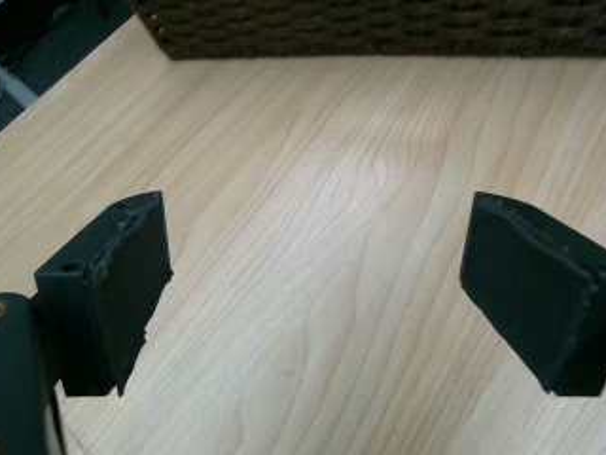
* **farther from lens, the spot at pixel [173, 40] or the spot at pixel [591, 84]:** the spot at pixel [173, 40]
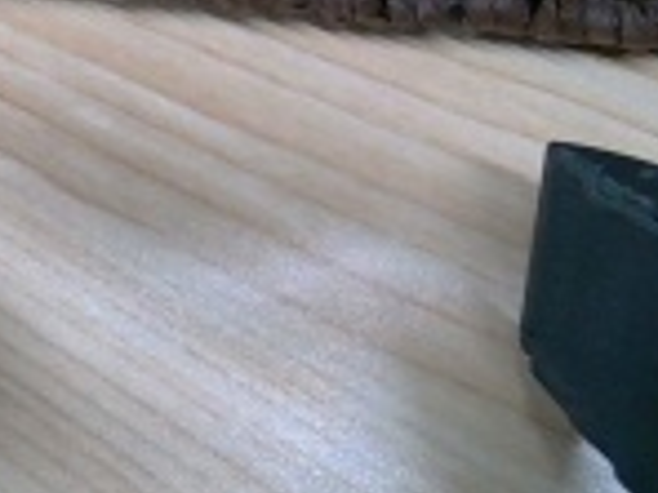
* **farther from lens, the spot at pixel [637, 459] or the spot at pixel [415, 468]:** the spot at pixel [415, 468]
